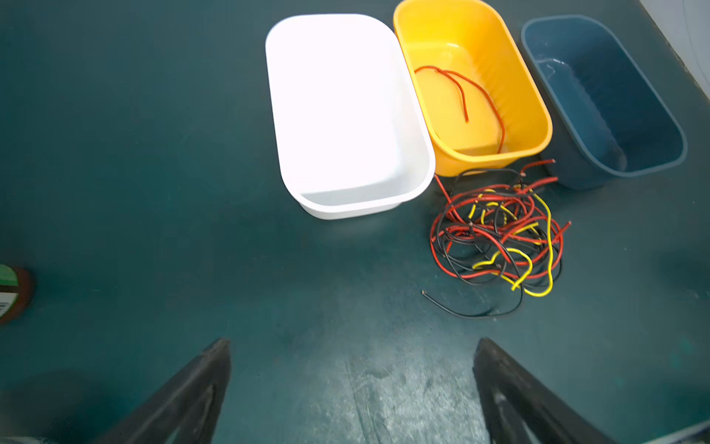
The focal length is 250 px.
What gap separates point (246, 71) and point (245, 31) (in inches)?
2.89

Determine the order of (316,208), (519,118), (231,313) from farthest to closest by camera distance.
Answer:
(519,118), (231,313), (316,208)

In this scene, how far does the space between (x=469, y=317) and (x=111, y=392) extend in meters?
0.36

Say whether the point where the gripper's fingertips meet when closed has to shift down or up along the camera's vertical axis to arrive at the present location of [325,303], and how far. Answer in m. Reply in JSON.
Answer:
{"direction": "down", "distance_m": 0.041}

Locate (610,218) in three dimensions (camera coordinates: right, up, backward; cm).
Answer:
(36.6, -0.6, -34.8)

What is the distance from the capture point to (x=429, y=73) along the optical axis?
38.9 cm

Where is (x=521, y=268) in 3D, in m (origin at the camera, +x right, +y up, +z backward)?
(0.211, -0.062, -0.305)

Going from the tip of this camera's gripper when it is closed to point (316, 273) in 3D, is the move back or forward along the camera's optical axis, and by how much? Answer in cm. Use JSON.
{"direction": "forward", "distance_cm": 18.8}

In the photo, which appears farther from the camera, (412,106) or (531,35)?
(531,35)

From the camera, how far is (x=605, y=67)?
0.38m

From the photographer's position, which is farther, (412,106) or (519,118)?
(519,118)

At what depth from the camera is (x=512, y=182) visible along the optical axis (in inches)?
13.54

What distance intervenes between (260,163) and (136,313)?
0.20m

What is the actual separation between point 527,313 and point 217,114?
0.45 m

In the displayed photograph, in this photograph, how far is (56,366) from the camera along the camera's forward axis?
0.23 meters

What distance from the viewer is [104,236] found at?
269 mm

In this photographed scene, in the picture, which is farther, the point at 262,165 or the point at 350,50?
the point at 350,50

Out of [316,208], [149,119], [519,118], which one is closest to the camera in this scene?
[316,208]

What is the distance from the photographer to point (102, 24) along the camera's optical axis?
352 mm

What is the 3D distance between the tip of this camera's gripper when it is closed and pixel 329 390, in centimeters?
19.4

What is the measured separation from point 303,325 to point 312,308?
0.060 feet

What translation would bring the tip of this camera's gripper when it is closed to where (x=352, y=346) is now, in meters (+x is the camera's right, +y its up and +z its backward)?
(0.003, -0.081, -0.169)

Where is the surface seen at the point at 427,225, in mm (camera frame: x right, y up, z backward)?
(98, -13, -315)

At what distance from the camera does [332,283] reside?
0.920 ft

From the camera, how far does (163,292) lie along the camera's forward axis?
0.26 metres

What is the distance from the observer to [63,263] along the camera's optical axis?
256 millimetres

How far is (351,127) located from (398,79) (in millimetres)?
81
